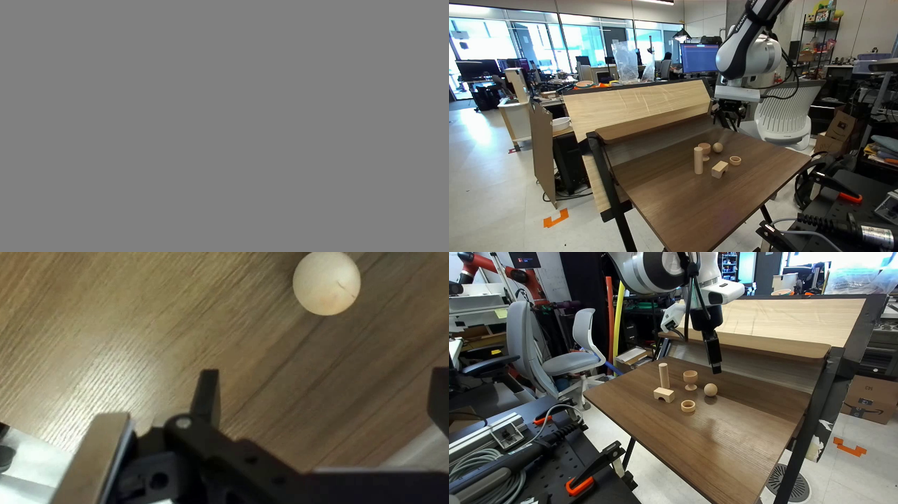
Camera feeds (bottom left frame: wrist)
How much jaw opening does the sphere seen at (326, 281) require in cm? 4.0 cm
